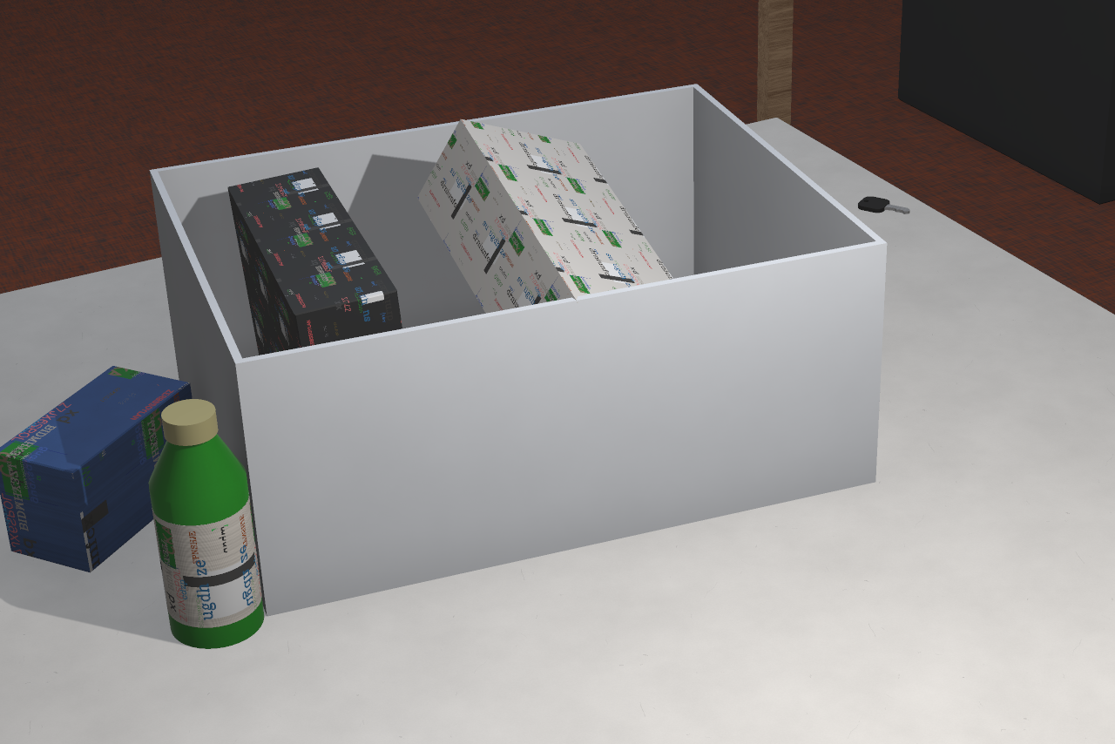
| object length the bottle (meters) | 0.15 |
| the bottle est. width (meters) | 0.05 |
